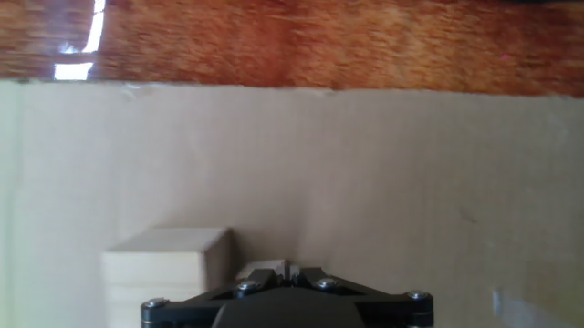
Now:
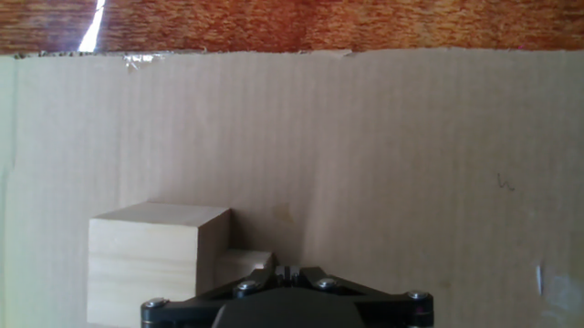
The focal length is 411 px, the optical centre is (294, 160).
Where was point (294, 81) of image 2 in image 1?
[279, 115]
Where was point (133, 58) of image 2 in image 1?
[131, 88]
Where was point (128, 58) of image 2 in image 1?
[125, 87]
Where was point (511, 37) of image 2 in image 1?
[478, 82]
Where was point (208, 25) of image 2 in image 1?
[199, 58]
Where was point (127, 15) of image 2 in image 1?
[123, 46]
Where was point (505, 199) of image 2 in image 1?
[466, 230]
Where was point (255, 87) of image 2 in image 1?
[242, 119]
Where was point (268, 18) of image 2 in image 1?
[255, 55]
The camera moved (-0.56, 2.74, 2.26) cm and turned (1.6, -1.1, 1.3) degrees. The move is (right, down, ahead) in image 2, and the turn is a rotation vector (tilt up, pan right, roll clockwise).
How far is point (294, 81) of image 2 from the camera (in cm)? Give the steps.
In image 1: (279, 115)
Lens distortion: small
Without the rotation = (279, 115) rotated by (-1.6, 1.1, -1.3) degrees = (286, 127)
Parallax in y = 127 - 81 = 46 px
Pixels from centre = 127 - 160 = -33 px
Depth = (focal length * move down - pixels from centre * move ahead) / parallax = (411 * 2.74 - (-33) * 2.26) / 46 = (1126.14 - (-74.58)) / 46 = 1200.72 / 46 = 26.1 cm
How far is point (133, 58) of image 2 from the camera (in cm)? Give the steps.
In image 1: (131, 88)
Lens distortion: small
Without the rotation = (131, 88) rotated by (-1.6, 1.1, -1.3) degrees = (139, 104)
Parallax in y = 104 - 58 = 46 px
Pixels from centre = 104 - 160 = -56 px
Depth = (focal length * move down - pixels from centre * move ahead) / parallax = (411 * 2.74 - (-56) * 2.26) / 46 = (1126.14 - (-126.56)) / 46 = 1252.7 / 46 = 27.2 cm
